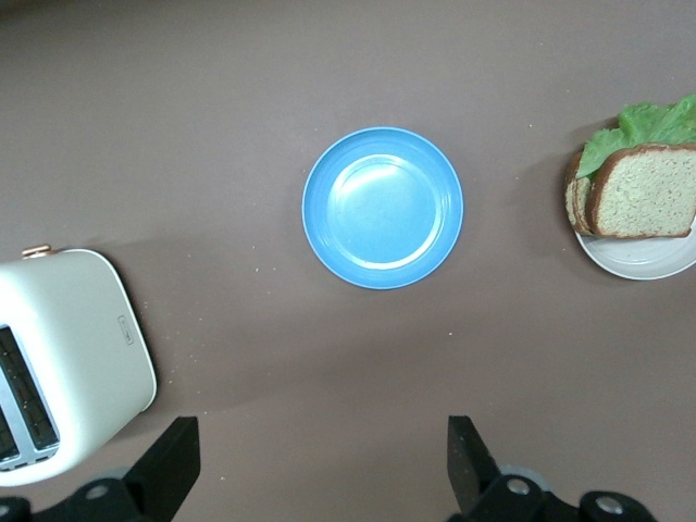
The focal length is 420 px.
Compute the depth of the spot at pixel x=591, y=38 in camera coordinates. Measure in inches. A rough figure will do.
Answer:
20 inches
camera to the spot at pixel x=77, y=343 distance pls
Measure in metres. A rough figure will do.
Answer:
0.44 metres
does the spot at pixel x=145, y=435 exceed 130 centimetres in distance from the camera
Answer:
No
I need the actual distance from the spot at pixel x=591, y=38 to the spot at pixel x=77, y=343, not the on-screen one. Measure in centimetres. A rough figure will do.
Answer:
69 centimetres
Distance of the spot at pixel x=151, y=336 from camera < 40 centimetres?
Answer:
No
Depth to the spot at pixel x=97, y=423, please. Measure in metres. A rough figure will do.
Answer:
0.44 metres
